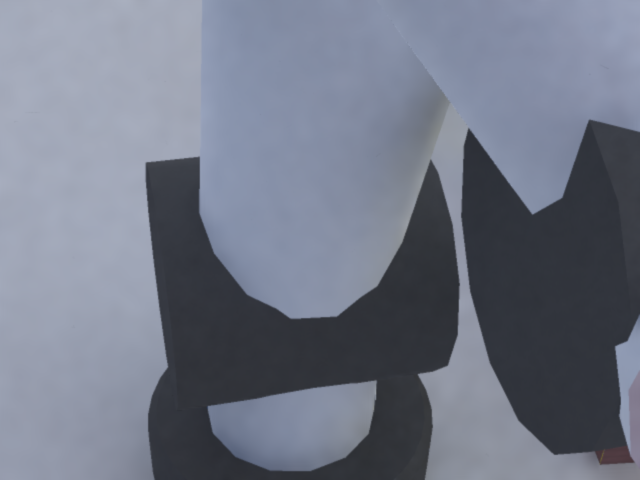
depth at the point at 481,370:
525 mm
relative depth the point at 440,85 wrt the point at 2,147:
-437 mm
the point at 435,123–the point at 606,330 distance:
100 mm
